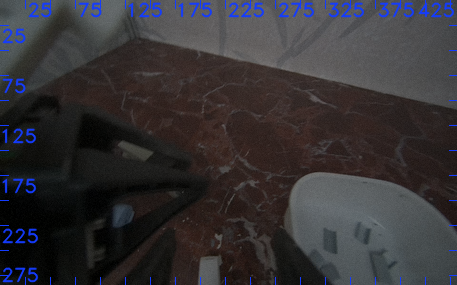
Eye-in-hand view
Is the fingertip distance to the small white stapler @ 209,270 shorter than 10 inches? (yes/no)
Yes.
